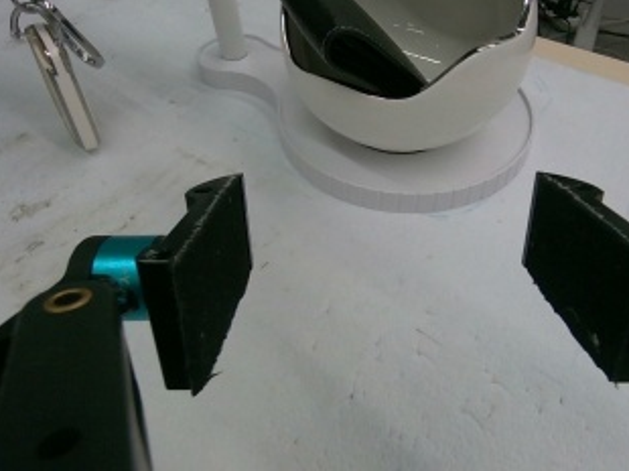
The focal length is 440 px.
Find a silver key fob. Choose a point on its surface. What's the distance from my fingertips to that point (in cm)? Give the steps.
Where the fingertips would meet: at (387, 252), depth ≈ 11.2 cm
Silver key fob: at (53, 59), depth ≈ 24.2 cm
Ahead = object depth - fingertip depth = 24.2 - 11.2 = 13.0 cm
Right of the fingertips ≈ -17.4 cm
Down from the fingertips ≈ -9.9 cm
Distance = sqrt(ahead^2 + right^2 + down^2) = sqrt(13.0^2 + (-17.4)^2 + (-9.9)^2) = 23.9 cm
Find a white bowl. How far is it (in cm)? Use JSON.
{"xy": [461, 29], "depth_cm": 28.0}
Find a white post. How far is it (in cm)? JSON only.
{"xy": [226, 11], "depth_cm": 30.7}
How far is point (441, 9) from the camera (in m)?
0.28
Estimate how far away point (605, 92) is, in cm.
32.4
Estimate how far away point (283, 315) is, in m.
0.21
